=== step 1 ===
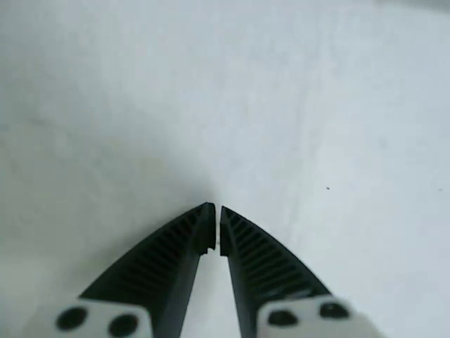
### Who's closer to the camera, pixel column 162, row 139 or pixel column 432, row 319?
Pixel column 162, row 139.

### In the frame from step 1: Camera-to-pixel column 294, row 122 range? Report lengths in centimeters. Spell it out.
Thirteen centimetres.

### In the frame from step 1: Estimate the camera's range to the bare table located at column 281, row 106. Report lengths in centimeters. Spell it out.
Thirteen centimetres.

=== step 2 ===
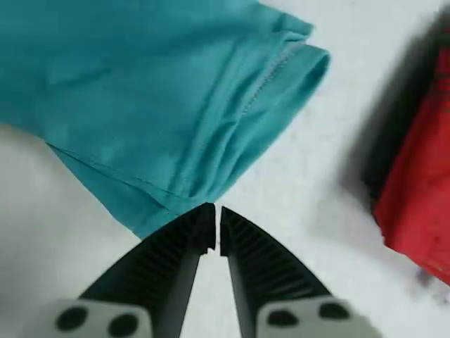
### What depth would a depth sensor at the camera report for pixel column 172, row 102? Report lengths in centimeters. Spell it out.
Nineteen centimetres.

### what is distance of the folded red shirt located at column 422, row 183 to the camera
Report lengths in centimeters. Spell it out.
Seventeen centimetres.

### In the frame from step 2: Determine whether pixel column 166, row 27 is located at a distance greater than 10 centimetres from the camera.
Yes.

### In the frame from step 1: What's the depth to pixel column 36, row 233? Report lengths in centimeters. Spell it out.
Eleven centimetres.

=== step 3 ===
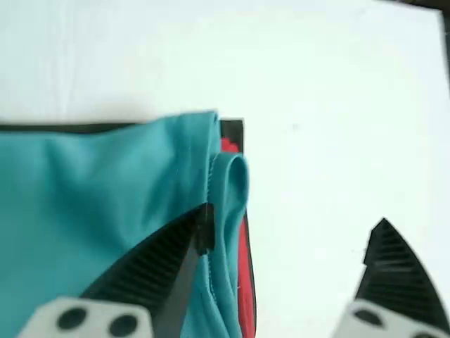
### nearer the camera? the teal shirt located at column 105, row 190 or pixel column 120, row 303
Pixel column 120, row 303.

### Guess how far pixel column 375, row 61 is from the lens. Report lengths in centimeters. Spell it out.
Thirty centimetres.

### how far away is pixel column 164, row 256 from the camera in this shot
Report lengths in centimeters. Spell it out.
Ten centimetres.

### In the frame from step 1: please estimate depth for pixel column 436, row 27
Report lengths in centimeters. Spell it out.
Fourteen centimetres.

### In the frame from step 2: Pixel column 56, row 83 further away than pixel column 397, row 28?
No.

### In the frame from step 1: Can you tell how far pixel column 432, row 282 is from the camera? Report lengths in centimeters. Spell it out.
Fifteen centimetres.

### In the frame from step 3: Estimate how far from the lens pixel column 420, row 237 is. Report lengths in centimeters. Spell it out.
Twenty-eight centimetres.

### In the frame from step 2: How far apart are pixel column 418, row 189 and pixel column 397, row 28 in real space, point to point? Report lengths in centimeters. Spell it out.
Eleven centimetres.

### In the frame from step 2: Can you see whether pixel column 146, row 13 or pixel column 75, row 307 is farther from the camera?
Pixel column 146, row 13.

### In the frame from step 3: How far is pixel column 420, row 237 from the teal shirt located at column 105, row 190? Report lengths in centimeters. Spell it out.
Twenty-six centimetres.

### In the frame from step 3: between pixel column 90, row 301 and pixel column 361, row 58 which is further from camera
Pixel column 361, row 58.

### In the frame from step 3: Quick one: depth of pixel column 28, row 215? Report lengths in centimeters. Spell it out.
Seventeen centimetres.

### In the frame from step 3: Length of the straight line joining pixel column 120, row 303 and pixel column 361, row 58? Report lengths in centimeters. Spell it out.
Thirty centimetres.

